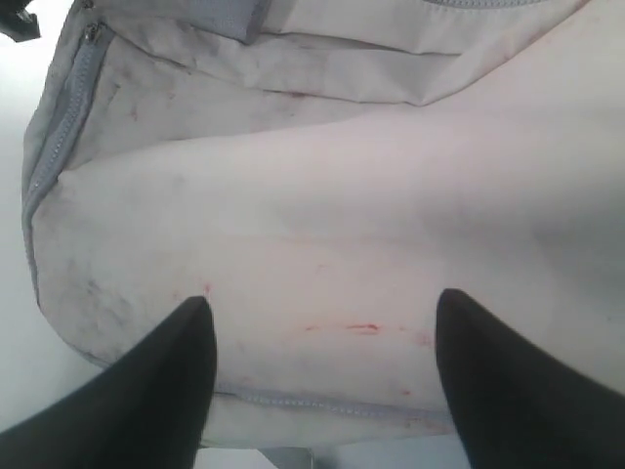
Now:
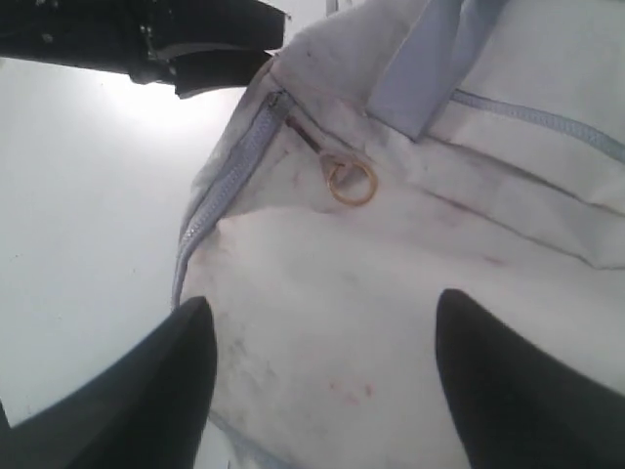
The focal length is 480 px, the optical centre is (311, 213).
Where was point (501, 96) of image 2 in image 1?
out of view
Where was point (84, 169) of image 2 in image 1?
out of view
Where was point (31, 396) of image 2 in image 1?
out of view
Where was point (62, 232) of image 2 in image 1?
out of view
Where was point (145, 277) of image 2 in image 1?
hidden
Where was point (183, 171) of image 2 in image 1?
hidden
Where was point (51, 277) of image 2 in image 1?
out of view
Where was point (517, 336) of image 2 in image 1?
on the gripper
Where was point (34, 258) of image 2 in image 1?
out of view
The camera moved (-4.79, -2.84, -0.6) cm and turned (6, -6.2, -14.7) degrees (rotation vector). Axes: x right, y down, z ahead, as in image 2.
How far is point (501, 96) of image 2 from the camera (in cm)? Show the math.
Same point in image 1: out of view, so can't triangulate
Estimated depth: about 26.7 cm
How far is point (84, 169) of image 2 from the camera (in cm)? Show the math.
Same point in image 1: out of view, so can't triangulate
Estimated depth: about 63.4 cm
